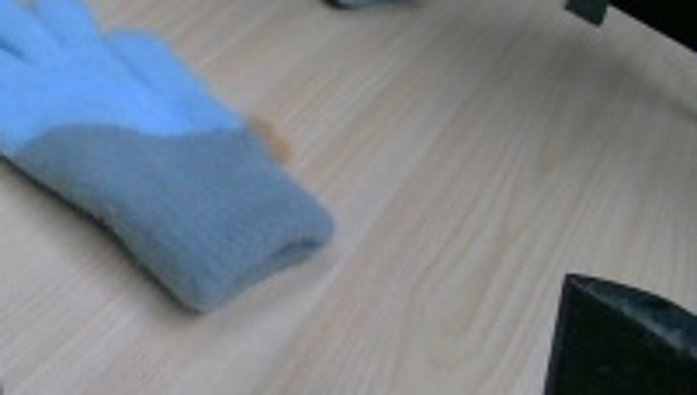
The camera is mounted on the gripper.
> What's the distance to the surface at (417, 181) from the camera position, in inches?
approx. 10.4 in
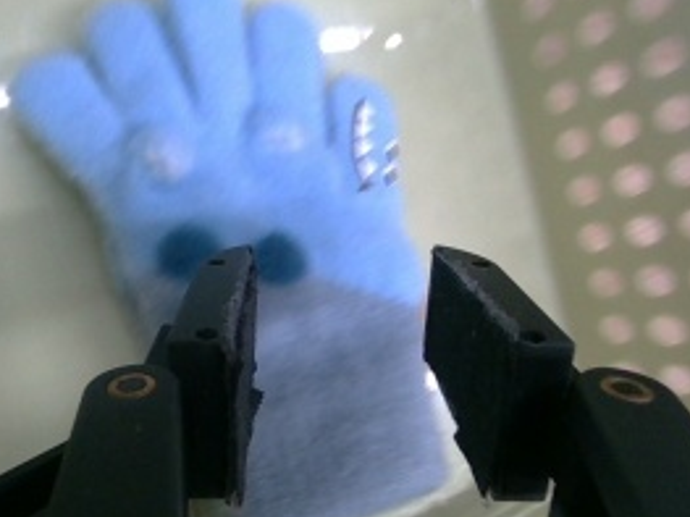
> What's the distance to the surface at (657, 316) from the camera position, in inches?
approx. 6.9 in
